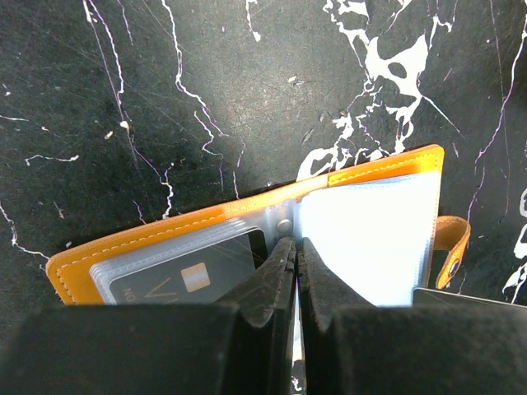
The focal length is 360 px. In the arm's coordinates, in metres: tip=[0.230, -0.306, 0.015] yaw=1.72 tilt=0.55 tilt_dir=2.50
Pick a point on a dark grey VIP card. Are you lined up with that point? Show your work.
Dark grey VIP card: at (192, 279)
Going straight down, the gripper lands at: (292, 239)
Gap right in the picture ≈ -0.043 m
Gap up in the picture ≈ -0.005 m
Picture right, in the arm's axes = (cos(yaw), sin(yaw)) = (cos(1.72), sin(1.72)) = (-0.149, 0.989)
Picture up, in the arm's axes = (-sin(yaw), cos(yaw)) = (-0.989, -0.149)
Move = gap right × picture right + gap up × picture up = -0.043 × (-0.149, 0.989) + (-0.005) × (-0.989, -0.149) = (0.011, -0.042) m
Goal = tip + move = (0.230, -0.306) + (0.011, -0.042) = (0.241, -0.348) m
Distance to move = √(0.011² + (-0.042)²) = 0.043 m
Lined up (within 0.02 m)? 0.043 ≥ 0.02, so no
